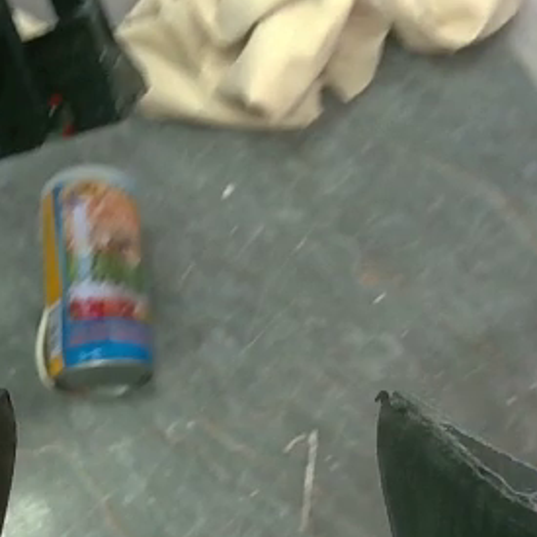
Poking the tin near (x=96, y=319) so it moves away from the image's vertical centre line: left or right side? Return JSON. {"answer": "right"}
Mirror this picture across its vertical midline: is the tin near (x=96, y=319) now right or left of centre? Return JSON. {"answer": "right"}
